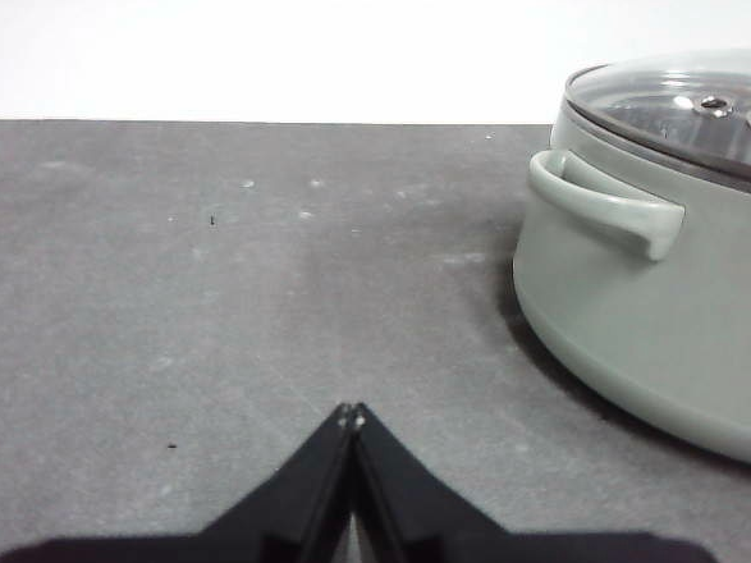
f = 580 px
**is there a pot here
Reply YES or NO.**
YES

